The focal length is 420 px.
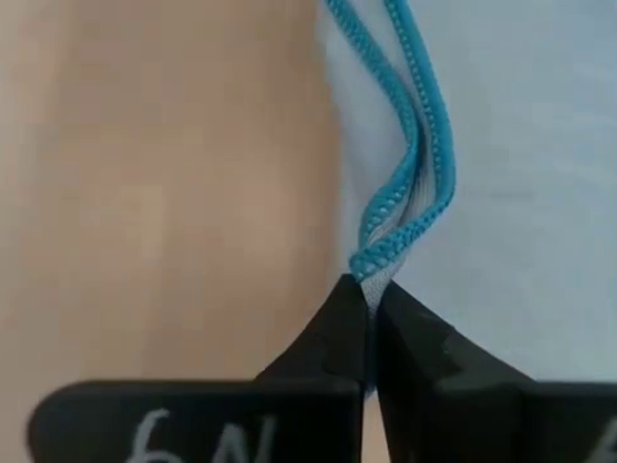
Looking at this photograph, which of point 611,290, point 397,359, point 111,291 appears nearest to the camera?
point 397,359

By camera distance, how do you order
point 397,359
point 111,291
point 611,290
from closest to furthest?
point 397,359 → point 111,291 → point 611,290

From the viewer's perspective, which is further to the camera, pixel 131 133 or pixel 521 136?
pixel 521 136

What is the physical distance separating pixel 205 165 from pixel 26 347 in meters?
0.087

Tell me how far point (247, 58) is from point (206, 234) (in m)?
0.076

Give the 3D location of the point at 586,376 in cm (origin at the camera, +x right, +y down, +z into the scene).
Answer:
(11.8, 6.1, 17.1)

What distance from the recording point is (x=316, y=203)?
16.6 cm

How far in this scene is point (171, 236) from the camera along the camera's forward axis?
0.156 m

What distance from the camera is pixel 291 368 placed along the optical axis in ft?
0.201

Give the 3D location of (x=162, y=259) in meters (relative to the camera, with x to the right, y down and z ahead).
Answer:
(-0.053, 0.010, 0.153)

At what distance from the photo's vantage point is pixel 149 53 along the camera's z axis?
16.7 cm

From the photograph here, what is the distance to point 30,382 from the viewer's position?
140mm

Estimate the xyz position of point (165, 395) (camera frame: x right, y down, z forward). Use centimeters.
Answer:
(-1.2, 1.3, 3.4)

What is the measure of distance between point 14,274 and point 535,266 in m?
0.202

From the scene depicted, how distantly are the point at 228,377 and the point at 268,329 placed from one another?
0.84 inches

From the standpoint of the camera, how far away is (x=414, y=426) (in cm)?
7.0

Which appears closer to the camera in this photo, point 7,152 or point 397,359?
point 397,359

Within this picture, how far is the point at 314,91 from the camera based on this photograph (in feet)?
0.575

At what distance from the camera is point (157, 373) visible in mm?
146

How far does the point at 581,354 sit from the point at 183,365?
163mm

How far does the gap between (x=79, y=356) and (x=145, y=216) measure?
0.053 meters

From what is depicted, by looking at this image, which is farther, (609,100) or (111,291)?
(609,100)

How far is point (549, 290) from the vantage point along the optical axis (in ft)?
0.577
